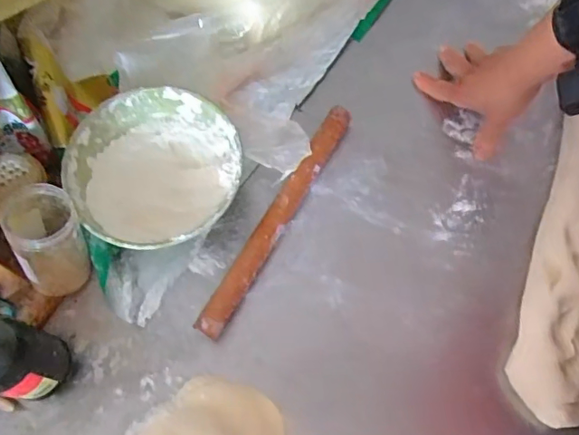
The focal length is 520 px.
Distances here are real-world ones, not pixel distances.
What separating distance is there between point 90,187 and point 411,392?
1.191 feet

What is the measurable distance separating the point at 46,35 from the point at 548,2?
23.85 inches

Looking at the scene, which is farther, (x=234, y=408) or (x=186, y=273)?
(x=186, y=273)

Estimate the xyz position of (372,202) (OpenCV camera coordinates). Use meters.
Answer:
(0.090, -0.016, 0.558)

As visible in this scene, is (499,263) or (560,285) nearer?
(560,285)

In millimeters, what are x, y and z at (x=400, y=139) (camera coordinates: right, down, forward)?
(126, -89, 588)

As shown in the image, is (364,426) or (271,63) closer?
(364,426)

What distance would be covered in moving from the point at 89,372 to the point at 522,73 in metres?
0.50

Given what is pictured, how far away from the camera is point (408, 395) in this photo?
18.65 inches

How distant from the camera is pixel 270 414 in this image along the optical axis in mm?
463

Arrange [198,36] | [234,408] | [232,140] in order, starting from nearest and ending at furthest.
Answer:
[234,408] < [232,140] < [198,36]

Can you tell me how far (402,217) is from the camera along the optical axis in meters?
0.55

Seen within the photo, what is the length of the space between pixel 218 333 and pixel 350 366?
12.8cm

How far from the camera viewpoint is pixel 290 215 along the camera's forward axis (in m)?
0.54

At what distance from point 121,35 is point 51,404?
0.43 m

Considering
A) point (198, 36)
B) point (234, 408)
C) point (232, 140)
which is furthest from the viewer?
point (198, 36)

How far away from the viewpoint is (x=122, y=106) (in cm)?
53.4

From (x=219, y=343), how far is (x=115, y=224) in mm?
151

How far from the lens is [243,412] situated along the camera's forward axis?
0.46 m

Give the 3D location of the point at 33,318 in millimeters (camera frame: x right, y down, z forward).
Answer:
(-251, 99, 504)

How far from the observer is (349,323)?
504 mm

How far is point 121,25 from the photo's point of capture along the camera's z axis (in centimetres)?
63.4

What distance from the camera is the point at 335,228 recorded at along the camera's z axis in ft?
1.78
